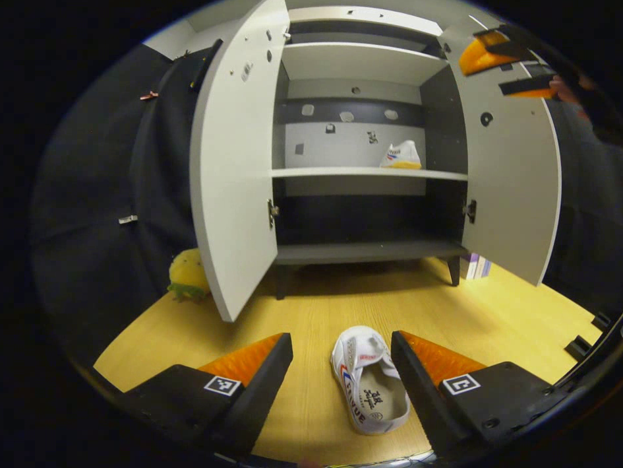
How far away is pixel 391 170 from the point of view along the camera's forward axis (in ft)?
1.296

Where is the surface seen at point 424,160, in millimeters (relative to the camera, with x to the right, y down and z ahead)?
(402, -307, 642)

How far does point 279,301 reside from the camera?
0.485 m

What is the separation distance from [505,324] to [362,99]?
0.868 metres

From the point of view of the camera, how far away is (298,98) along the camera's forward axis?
0.600 m

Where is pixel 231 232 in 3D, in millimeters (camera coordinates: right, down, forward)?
(-100, -3, 248)

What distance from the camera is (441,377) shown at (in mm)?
66

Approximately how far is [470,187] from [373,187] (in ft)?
1.106

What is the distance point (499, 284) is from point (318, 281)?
1.755 ft

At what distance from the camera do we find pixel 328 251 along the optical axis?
0.466 metres

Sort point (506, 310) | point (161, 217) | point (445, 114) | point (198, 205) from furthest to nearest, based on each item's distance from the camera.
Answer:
point (161, 217)
point (445, 114)
point (506, 310)
point (198, 205)

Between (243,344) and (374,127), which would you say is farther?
(374,127)

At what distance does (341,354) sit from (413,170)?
16.46 inches

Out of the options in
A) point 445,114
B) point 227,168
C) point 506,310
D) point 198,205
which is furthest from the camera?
point 445,114

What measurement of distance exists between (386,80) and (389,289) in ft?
2.678

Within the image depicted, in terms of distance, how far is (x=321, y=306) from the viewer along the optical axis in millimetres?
456

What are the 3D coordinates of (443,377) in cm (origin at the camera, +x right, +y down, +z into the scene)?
(6.2, 8.2, 6.6)

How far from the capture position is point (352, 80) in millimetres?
566

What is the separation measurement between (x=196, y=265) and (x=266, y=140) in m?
0.392

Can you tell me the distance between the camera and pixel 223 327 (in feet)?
1.270

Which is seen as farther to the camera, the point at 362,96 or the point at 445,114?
the point at 362,96

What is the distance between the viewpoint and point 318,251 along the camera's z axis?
465 mm
